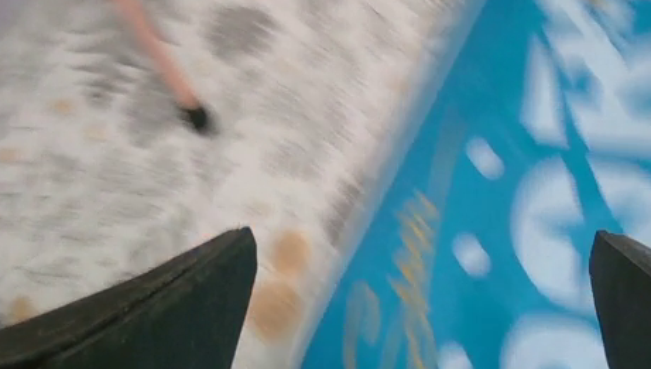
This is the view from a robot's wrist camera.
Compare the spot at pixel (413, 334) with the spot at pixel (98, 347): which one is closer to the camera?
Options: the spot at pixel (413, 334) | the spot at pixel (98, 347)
the spot at pixel (98, 347)
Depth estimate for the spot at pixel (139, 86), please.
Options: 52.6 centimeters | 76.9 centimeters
52.6 centimeters
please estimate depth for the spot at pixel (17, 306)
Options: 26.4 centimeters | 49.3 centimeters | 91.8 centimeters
49.3 centimeters
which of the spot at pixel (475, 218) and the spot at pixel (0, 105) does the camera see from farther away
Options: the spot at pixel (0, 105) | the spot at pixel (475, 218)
the spot at pixel (0, 105)
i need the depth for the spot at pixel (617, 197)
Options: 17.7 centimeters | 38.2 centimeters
38.2 centimeters
